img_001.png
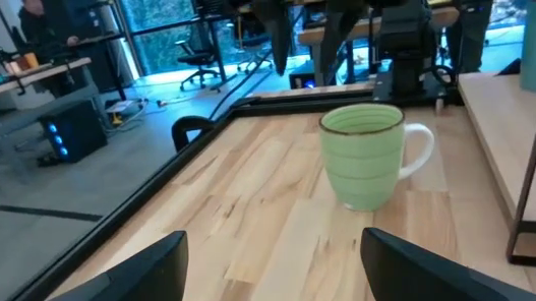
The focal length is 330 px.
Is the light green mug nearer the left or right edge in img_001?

right

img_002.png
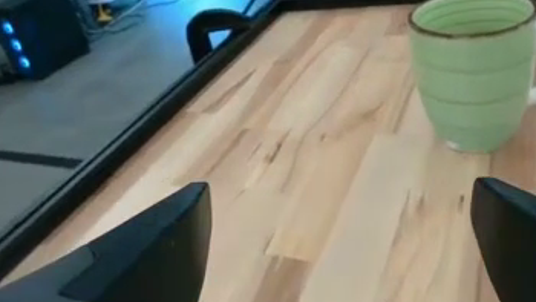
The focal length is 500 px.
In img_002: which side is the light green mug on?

right

